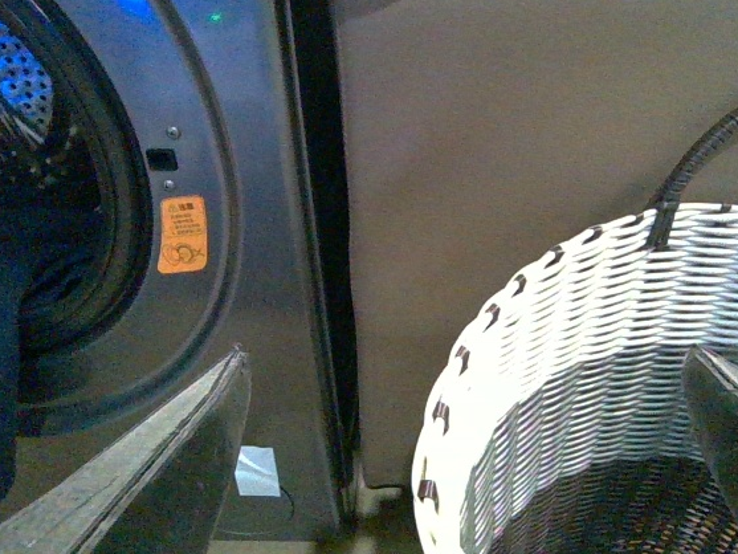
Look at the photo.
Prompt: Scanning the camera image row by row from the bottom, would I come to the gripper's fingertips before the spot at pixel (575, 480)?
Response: no

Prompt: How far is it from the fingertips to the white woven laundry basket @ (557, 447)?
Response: 35.4 cm

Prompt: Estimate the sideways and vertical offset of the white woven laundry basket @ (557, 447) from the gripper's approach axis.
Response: right: 10.5 cm, down: 27.3 cm

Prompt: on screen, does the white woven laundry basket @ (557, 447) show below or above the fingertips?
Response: below

